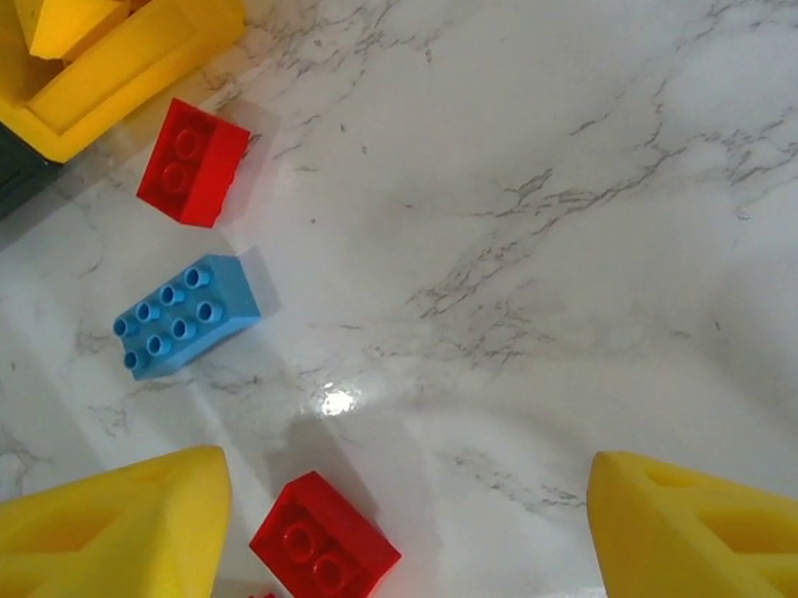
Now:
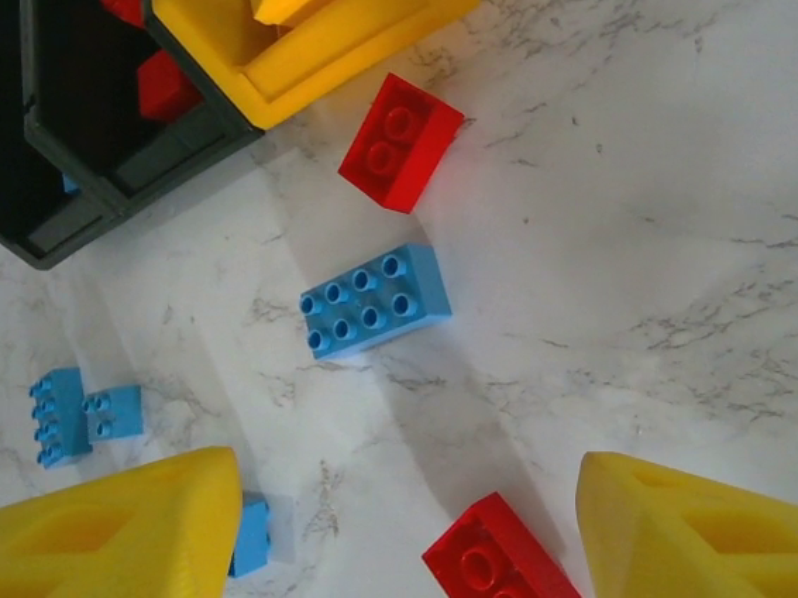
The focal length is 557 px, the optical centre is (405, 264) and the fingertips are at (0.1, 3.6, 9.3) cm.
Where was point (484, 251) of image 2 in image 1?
[281, 253]
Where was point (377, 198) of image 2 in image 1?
[174, 215]
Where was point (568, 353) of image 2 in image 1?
[361, 333]
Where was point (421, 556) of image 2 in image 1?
[248, 545]
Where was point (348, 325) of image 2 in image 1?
[161, 340]
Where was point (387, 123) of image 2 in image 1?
[176, 145]
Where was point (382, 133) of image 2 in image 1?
[174, 154]
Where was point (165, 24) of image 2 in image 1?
out of view
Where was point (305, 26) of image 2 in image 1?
[82, 58]
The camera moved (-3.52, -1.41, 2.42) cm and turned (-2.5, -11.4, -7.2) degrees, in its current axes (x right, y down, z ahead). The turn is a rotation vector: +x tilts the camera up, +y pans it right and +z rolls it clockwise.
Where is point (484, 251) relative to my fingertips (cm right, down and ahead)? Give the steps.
Match in image 1: (281, 253)
Lens distortion: small
Corrected for the turn = (281, 253) rotated by (2.5, 11.4, 7.2) degrees = (397, 221)
Parallax in x = 397 - 484 = -87 px
Pixels from centre = 397 - 405 = -8 px
Depth = (focal length · move right - pixels from centre · move ahead) / parallax = (557 · (-3.52) - (-8) · 2.42) / (-87) = (-1960.64 - (-19.36)) / (-87) = -1941.28 / (-87) = 22.3 cm
Right of the camera = (x - centre x) · depth / focal length = (484 - 405) · 22.3 / 557 = 3.2 cm
Down from the camera = (y - centre y) · depth / focal length = (251 - 264) · 22.3 / 557 = -0.5 cm
From the fingertips = (right, down, depth) - fingertips = (3.2, -0.5, 22.3) - (0.1, 3.6, 9.3) = (3.1, -4.1, 13.0) cm
If I closed now, would that point be between the fingertips? no
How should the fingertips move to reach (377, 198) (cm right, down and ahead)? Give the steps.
Match in image 1: (174, 215)
Lens distortion: small
Corrected for the turn = (174, 215) rotated by (2.5, 11.4, 7.2) degrees = (303, 174)
Parallax in x = 303 - 377 = -74 px
Pixels from centre = 303 - 405 = -102 px
Depth = (focal length · move right - pixels from centre · move ahead) / parallax = (557 · (-3.52) - (-102) · 2.42) / (-74) = (-1960.64 - (-246.84)) / (-74) = -1713.8 / (-74) = 23.2 cm
Right of the camera = (x - centre x) · depth / focal length = (377 - 405) · 23.2 / 557 = -1.2 cm
Down from the camera = (y - centre y) · depth / focal length = (198 - 264) · 23.2 / 557 = -2.7 cm
From the fingertips = (right, down, depth) - fingertips = (-1.2, -2.7, 23.2) - (0.1, 3.6, 9.3) = (-1.3, -6.3, 13.9) cm
If I closed now, would that point be between the fingertips? no
